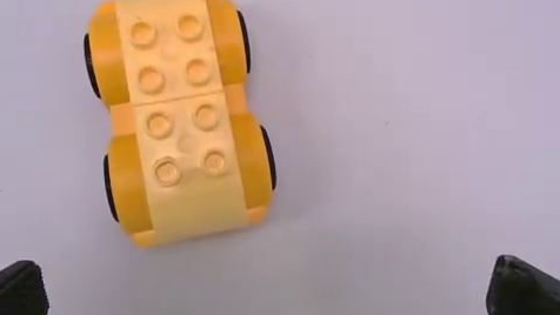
(1) If the studded yellow brick @ (188, 162) is going to bump into the black wheel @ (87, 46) by moving sideways, it has to move which way in the picture, left or right?
Solution: left
(2) If someone wants to set a spoon beside the black wheel on the side opposite the gripper, which side, left or right, in the camera's view should they use?
Solution: left
(3) Does the left half of the photo contain less or more of the studded yellow brick @ (188, 162) than the right half?
Solution: more
